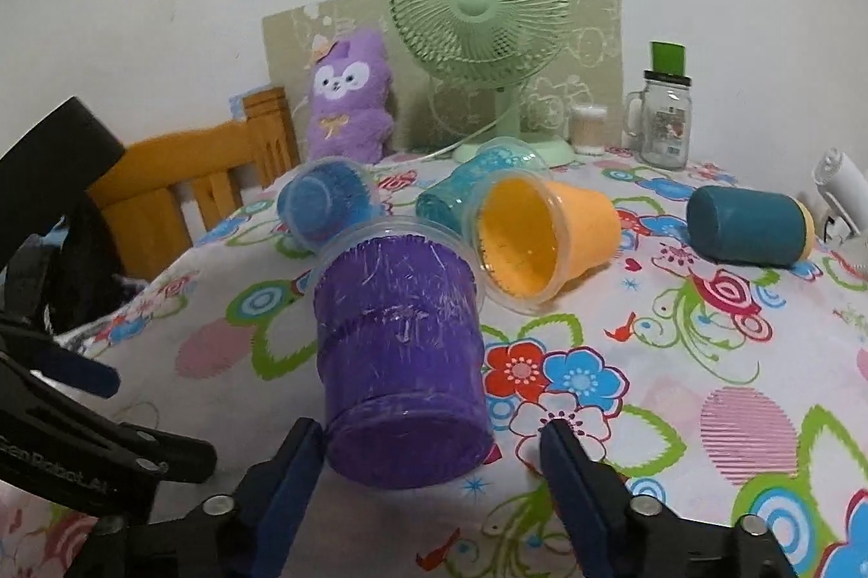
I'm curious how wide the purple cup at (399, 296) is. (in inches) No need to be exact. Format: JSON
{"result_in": 2}
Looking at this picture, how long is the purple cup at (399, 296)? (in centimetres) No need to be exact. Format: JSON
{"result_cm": 9}
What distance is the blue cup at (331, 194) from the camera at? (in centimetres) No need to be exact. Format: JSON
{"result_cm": 30}
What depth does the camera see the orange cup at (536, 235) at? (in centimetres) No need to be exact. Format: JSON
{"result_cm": 23}
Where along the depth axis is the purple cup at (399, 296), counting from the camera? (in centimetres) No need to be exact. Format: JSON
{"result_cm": 12}
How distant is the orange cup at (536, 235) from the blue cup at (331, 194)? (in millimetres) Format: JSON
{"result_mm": 167}
